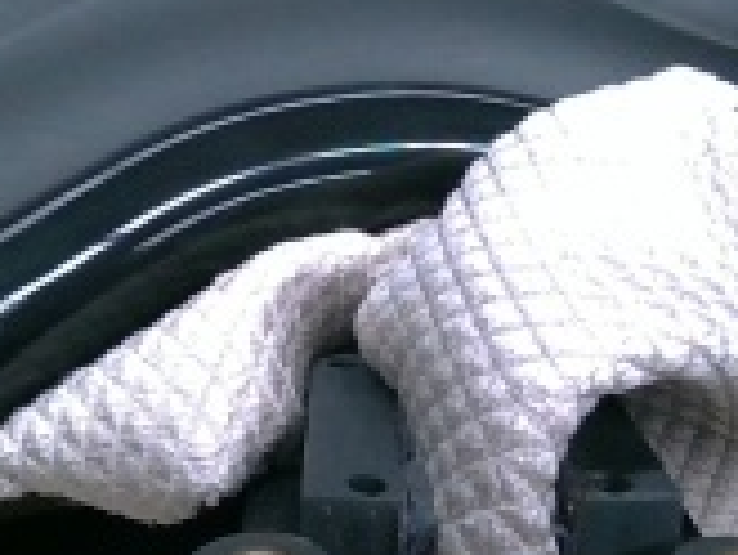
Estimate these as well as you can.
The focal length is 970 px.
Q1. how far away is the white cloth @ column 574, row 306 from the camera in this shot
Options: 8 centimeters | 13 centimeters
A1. 8 centimeters

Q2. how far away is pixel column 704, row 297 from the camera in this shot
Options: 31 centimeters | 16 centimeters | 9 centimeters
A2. 9 centimeters

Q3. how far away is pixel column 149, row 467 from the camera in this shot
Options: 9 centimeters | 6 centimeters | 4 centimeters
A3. 9 centimeters

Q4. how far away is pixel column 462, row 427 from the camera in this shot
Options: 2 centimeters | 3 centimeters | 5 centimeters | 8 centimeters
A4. 8 centimeters

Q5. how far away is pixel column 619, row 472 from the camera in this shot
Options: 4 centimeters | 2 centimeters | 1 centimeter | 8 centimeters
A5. 8 centimeters

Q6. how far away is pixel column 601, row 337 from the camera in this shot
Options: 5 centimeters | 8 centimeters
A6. 8 centimeters

